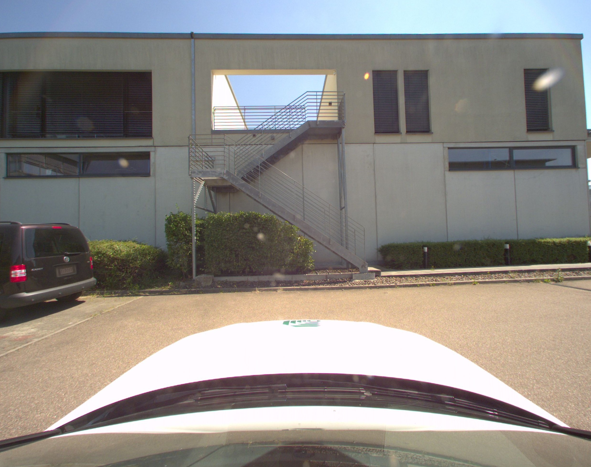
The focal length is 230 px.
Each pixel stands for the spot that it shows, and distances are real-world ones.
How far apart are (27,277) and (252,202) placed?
20.0ft

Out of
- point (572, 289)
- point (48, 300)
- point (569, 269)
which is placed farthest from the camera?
point (569, 269)

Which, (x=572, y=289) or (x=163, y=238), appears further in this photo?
(x=163, y=238)

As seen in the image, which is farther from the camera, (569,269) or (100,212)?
(100,212)

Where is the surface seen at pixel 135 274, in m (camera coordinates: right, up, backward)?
(-4.53, -1.13, -6.63)

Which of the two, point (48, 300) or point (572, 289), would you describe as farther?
point (572, 289)

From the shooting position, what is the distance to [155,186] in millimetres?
9083

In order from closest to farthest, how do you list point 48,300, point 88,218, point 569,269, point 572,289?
point 48,300 < point 572,289 < point 569,269 < point 88,218

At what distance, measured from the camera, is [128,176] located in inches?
359

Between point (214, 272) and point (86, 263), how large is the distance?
2860mm

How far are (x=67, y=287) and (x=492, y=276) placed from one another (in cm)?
1076

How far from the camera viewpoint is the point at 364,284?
6.43 m

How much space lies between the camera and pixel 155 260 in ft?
24.7

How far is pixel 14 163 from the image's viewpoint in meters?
9.29

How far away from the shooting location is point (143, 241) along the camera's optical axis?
9.02 meters

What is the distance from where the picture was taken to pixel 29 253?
4428 millimetres

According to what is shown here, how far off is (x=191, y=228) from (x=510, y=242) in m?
10.8

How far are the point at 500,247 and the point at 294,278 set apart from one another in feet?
24.0

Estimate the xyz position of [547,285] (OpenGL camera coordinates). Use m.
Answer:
(6.51, -1.33, -5.92)

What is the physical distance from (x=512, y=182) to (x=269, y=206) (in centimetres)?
996

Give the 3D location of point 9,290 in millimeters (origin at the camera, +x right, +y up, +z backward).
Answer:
(-5128, -1016, -4249)

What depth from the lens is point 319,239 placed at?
6888 millimetres

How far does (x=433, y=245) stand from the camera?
8.00 m
